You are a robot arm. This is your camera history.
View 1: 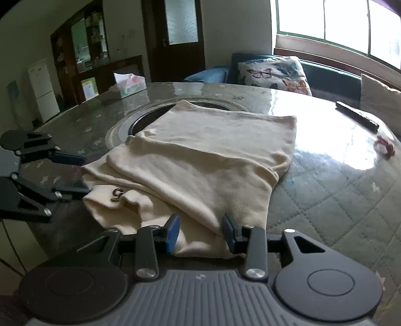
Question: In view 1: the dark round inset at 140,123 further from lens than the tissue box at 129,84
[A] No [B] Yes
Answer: A

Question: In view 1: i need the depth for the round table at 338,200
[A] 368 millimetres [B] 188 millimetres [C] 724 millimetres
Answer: B

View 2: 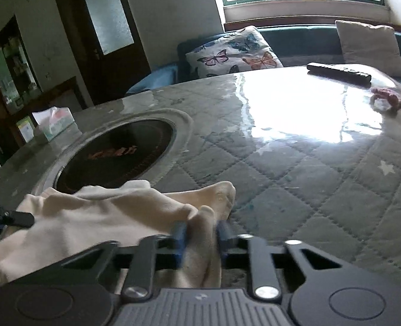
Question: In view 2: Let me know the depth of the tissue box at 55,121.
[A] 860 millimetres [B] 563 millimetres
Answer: B

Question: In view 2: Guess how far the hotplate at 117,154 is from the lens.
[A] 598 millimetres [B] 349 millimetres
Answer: B

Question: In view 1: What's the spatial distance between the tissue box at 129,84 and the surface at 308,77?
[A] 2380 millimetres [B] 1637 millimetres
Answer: B

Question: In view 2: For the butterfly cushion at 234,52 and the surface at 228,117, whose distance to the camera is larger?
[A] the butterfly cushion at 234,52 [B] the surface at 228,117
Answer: A

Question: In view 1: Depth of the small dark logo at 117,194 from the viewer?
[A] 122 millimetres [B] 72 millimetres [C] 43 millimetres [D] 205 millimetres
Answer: D

